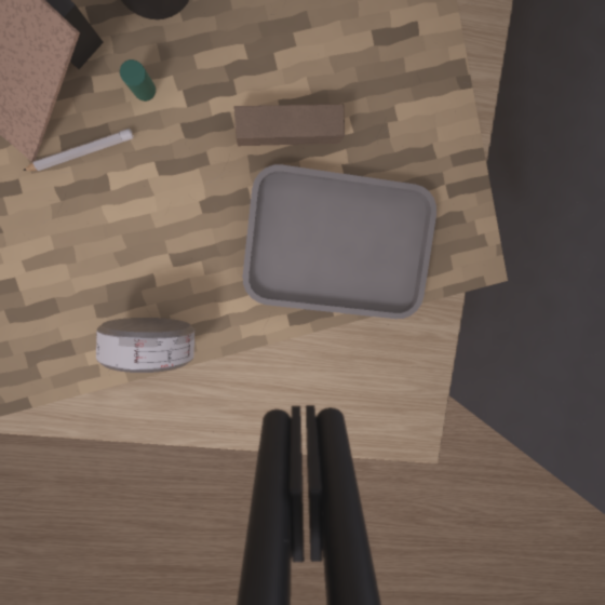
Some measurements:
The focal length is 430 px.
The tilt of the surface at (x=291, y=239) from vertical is 90 degrees.
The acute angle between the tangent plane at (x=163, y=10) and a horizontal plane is 90 degrees.
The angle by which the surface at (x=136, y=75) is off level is 0 degrees.
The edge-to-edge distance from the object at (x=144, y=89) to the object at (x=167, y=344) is 0.210 meters.
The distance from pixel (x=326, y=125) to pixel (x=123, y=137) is 0.193 meters.
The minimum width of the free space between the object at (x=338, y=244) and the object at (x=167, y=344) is 0.062 meters.
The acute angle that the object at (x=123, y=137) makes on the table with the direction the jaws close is 18 degrees.
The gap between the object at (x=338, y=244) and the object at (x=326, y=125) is 0.022 meters.
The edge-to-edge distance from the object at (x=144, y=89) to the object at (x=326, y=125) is 0.078 meters.
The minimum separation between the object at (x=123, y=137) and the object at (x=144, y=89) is 0.030 meters.
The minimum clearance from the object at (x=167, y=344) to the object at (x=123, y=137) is 0.157 meters.
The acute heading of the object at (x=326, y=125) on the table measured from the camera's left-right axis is 3 degrees.
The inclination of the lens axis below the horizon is 81 degrees.
